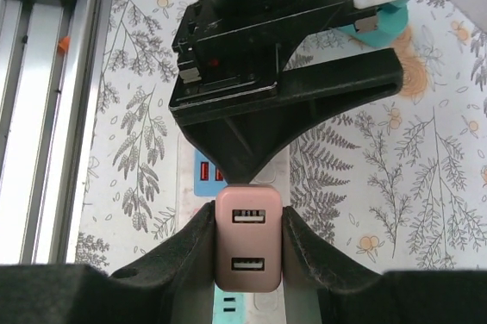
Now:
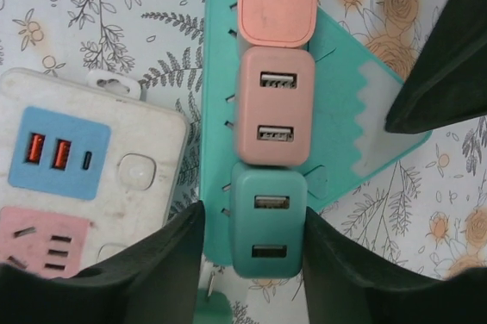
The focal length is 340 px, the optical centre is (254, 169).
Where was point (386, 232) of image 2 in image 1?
[448, 189]
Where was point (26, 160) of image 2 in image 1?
[201, 178]
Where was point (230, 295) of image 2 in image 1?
hidden
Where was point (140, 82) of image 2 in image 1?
hidden
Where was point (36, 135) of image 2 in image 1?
[204, 163]
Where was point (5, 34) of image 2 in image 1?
[166, 117]
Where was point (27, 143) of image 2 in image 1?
[200, 168]
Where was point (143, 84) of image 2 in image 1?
hidden
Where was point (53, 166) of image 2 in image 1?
[217, 179]
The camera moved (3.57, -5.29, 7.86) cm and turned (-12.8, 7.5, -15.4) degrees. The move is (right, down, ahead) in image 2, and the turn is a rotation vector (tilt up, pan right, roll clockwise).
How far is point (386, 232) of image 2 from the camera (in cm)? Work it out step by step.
Match in image 1: (448, 189)
Lens distortion: small
Corrected for the turn = (448, 189) rotated by (12.8, -7.5, 15.4) degrees = (391, 157)
Disparity in y = 157 - 232 = -75 px
Pixels from centre = 157 - 169 = -12 px
Depth = (focal length × move down - pixels from centre × move ahead) / disparity = (340 × (-5.29) - (-12) × 7.86) / (-75) = (-1798.6 - (-94.32)) / (-75) = -1704.28 / (-75) = 22.7 cm
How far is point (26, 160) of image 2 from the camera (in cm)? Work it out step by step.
Match in image 1: (201, 178)
Lens distortion: small
Corrected for the turn = (201, 178) rotated by (12.8, -7.5, 15.4) degrees = (163, 80)
Disparity in x = 163 - 26 = 137 px
Pixels from centre = 163 - 254 = -91 px
Depth = (focal length × move right - pixels from centre × move ahead) / disparity = (340 × 3.57 - (-91) × 7.86) / 137 = (1213.8 - (-715.26)) / 137 = 1929.06 / 137 = 14.1 cm
